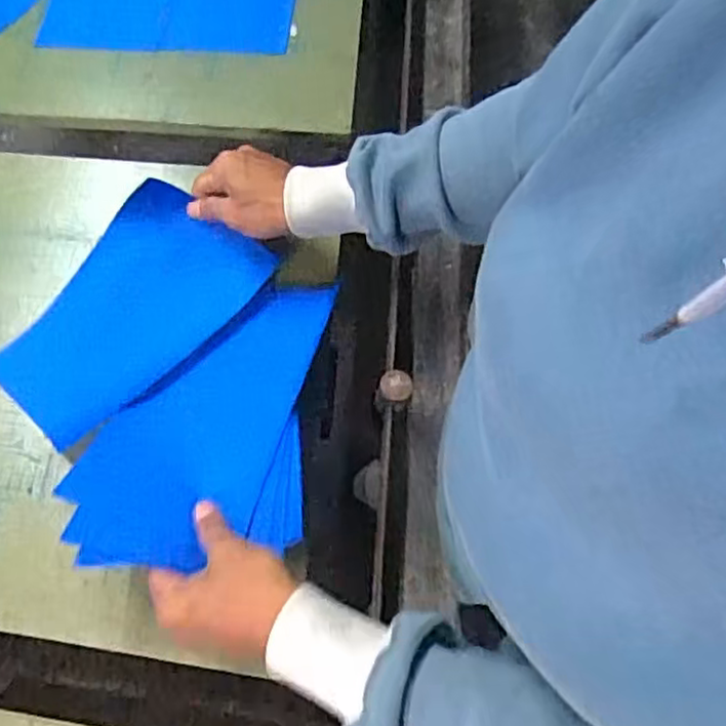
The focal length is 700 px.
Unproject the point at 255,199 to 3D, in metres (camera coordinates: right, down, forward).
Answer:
(-0.091, -0.135, 0.554)

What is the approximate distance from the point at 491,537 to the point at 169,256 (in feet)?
1.192

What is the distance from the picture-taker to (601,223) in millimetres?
337

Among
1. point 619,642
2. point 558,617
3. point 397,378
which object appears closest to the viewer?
point 619,642

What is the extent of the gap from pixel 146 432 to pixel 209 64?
0.437 m

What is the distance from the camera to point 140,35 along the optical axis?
101.8 cm

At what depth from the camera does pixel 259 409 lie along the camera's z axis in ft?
1.839

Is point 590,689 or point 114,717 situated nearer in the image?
point 590,689

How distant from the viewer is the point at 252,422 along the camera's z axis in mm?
552

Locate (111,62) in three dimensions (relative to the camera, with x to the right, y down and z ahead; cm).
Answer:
(-27.7, -33.1, 70.1)

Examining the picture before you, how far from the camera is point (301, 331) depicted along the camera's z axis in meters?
0.606

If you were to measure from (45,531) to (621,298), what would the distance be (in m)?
0.468

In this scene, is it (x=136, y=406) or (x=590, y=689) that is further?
(x=136, y=406)

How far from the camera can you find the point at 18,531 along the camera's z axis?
549 mm

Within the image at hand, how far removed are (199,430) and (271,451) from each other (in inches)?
2.49

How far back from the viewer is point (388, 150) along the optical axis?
0.517 meters

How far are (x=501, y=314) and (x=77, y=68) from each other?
0.557 metres

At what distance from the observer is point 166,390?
573mm

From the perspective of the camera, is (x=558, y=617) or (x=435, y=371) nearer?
(x=558, y=617)

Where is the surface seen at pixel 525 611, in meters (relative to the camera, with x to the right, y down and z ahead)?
(0.071, 0.114, 0.360)

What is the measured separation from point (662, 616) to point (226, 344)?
0.405 metres

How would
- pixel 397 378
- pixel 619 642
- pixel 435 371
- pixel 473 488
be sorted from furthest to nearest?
pixel 435 371, pixel 397 378, pixel 473 488, pixel 619 642

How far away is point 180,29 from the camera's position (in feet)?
3.352
